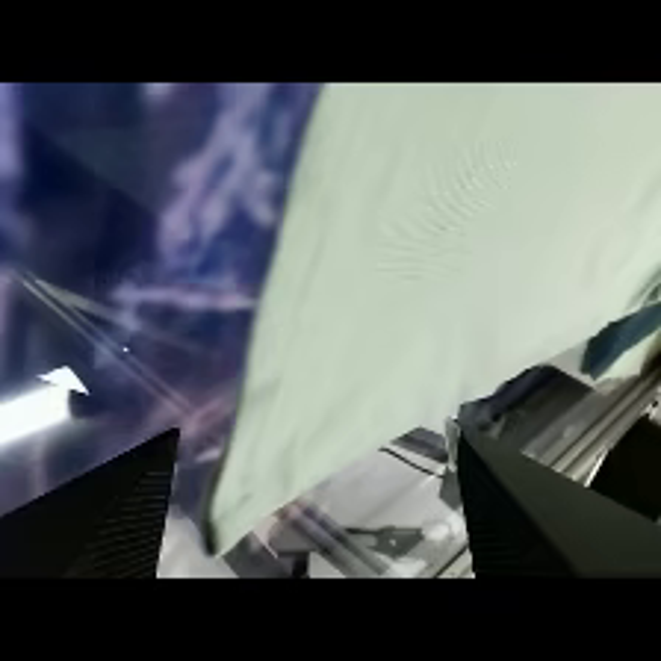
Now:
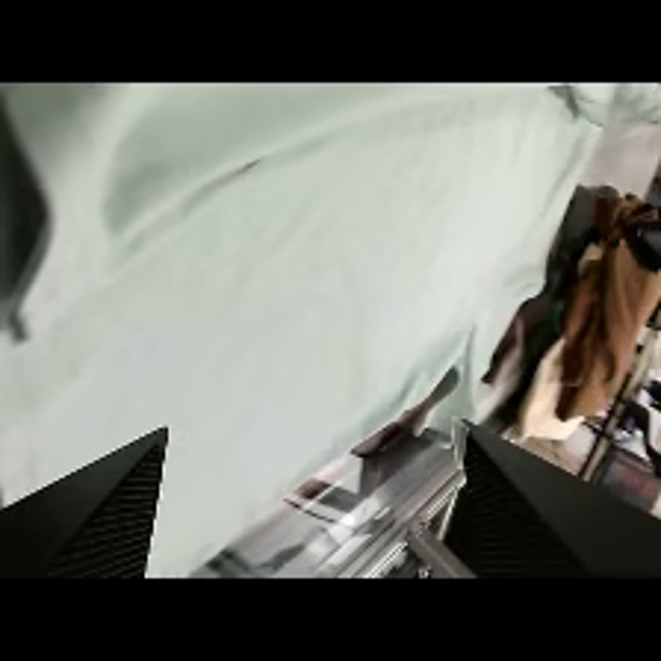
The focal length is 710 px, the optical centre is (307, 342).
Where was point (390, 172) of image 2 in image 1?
out of view
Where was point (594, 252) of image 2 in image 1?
out of view
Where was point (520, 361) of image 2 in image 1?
out of view
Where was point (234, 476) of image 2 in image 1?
[375, 444]
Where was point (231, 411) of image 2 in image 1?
[384, 350]
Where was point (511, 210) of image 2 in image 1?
out of view
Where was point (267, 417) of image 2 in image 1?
[430, 361]
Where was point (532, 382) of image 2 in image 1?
out of view
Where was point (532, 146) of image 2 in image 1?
out of view
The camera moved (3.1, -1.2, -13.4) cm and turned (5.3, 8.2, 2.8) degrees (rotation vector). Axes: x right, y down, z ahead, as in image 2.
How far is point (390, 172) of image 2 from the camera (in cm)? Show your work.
Same point in image 1: out of view, so can't triangulate
Estimated depth ≈ 38.4 cm
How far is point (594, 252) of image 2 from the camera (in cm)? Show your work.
Same point in image 1: out of view, so can't triangulate
Estimated depth ≈ 83.7 cm
